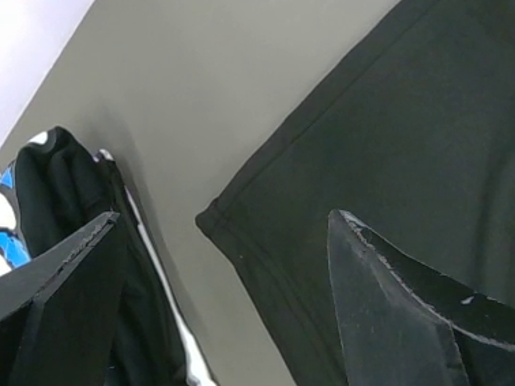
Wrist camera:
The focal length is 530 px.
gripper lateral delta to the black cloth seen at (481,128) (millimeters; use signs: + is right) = +110
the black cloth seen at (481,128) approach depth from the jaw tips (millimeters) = 75
